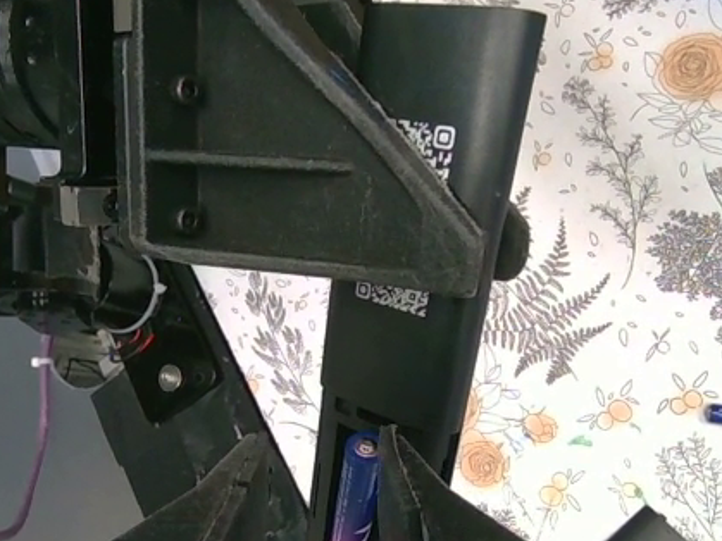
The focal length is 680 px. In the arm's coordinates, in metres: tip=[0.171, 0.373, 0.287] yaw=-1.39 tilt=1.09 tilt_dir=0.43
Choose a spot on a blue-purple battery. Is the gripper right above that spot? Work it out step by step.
Blue-purple battery: pixel (357, 491)
Where the gripper would land: (362, 451)
Error right in the picture: about -0.003 m
Error up in the picture: about -0.010 m
Picture right, in the arm's axes = (cos(yaw), sin(yaw)) = (cos(-1.39), sin(-1.39)) = (0.180, -0.984)
Picture up, in the arm's axes = (-sin(yaw), cos(yaw)) = (0.984, 0.180)
Move = error right * picture right + error up * picture up = -0.003 * (0.180, -0.984) + (-0.010) * (0.984, 0.180) = (-0.010, 0.001) m
Goal = tip + move = (0.171, 0.373) + (-0.010, 0.001) = (0.161, 0.374) m
Distance to move = sqrt((-0.010)^2 + 0.001^2) = 0.010 m
Lined up (within 0.02 m)? 0.010 < 0.02, so yes
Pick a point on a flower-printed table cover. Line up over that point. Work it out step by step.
Flower-printed table cover: pixel (698, 190)
Where the gripper would land: (362, 451)
Error right in the picture: about 0.100 m
Error up in the picture: about 0.148 m
Picture right, in the arm's axes = (cos(yaw), sin(yaw)) = (cos(-1.39), sin(-1.39)) = (0.180, -0.984)
Picture up, in the arm's axes = (-sin(yaw), cos(yaw)) = (0.984, 0.180)
Move = error right * picture right + error up * picture up = 0.100 * (0.180, -0.984) + 0.148 * (0.984, 0.180) = (0.164, -0.072) m
Goal = tip + move = (0.171, 0.373) + (0.164, -0.072) = (0.335, 0.301) m
Distance to move = sqrt(0.164^2 + (-0.072)^2) = 0.179 m
Lined up to begin with (within 0.02 m)? 0.179 >= 0.02, so no
